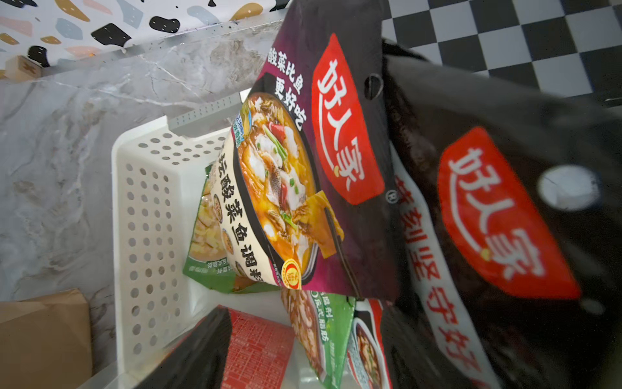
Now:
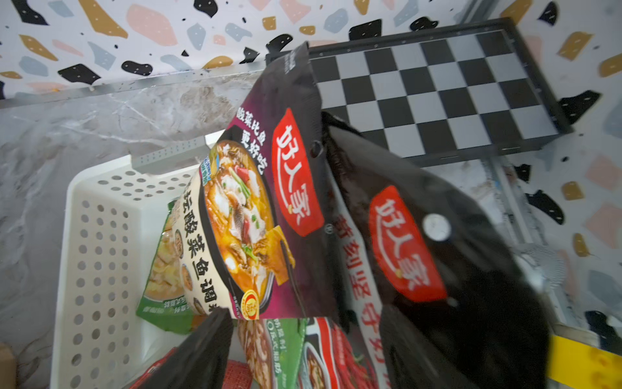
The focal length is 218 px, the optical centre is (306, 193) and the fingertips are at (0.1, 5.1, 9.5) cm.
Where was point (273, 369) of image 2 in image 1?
[319, 336]
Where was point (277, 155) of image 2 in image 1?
[318, 104]
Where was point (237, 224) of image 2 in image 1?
[274, 189]
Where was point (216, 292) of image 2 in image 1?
[256, 258]
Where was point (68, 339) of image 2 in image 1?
[127, 292]
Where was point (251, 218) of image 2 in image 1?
[289, 182]
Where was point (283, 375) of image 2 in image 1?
[331, 343]
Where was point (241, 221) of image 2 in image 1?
[278, 185]
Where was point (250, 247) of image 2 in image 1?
[289, 214]
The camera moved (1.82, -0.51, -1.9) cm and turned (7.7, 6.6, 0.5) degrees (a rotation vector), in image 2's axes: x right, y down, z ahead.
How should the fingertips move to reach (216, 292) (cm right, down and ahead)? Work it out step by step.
Match in image 1: (256, 258)
Lens distortion: small, but non-square pixels can throw off triangulation
Depth by eye: about 19.1 cm
Right of the camera: about -7.9 cm
Down from the camera: about 8.1 cm
Offset = (right, down, depth) - fingertips = (-7.9, 8.1, 19.1) - (0.1, 5.1, 9.5) = (-8.0, 3.0, 9.6) cm
Would the fingertips close on that exact spot? no
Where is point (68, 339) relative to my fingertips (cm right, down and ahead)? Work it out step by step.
Match in image 1: (127, 292)
Lens distortion: small
With the camera's turn undone = (127, 292) rotated by (-7.7, -6.6, -0.5) degrees = (64, 347)
Shift in y = 347 - 339 = 8 px, too small to triangulate
Depth by eye: about 18.3 cm
Right of the camera: about -20.0 cm
Down from the camera: about 11.5 cm
Offset = (right, down, depth) - fingertips = (-20.0, 11.5, 18.3) - (0.1, 5.1, 9.5) = (-20.1, 6.4, 8.8) cm
Would the fingertips close on that exact spot? no
